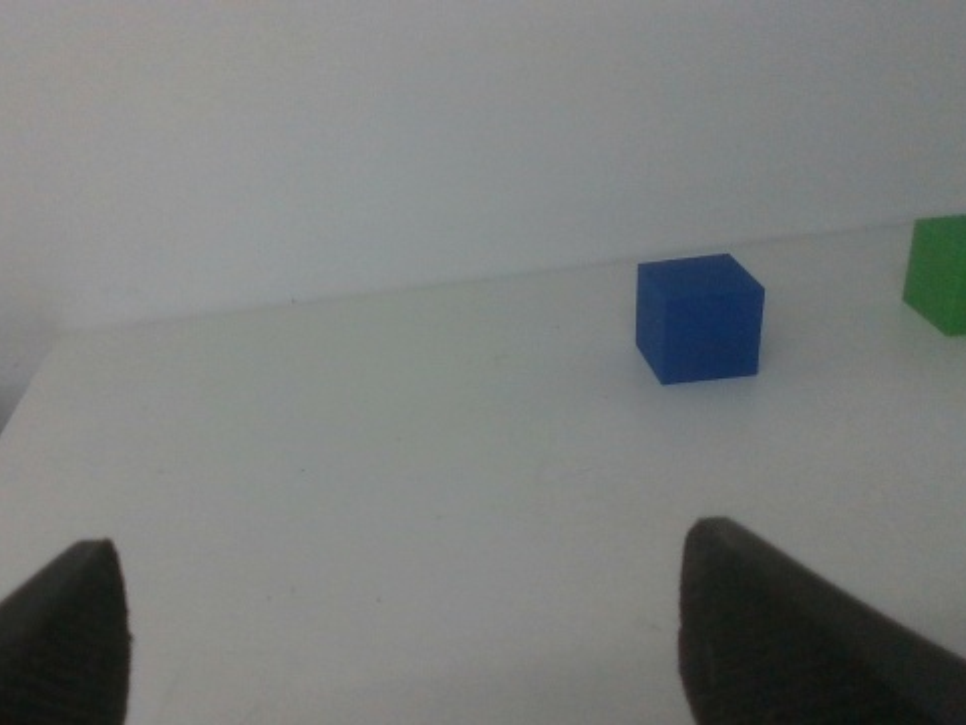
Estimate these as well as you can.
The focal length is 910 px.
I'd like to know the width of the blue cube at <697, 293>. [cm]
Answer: roughly 6.6 centimeters
